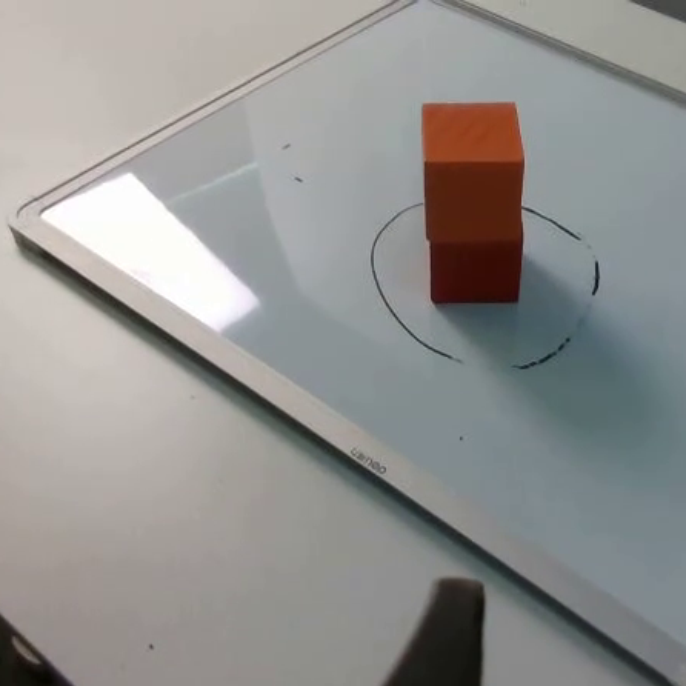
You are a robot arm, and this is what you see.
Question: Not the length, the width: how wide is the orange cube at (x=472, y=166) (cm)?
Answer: 4.8 cm

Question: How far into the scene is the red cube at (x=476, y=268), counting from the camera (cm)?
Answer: 50.9 cm

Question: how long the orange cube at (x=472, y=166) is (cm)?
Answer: 7.0 cm

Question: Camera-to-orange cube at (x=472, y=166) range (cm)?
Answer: 45.6 cm

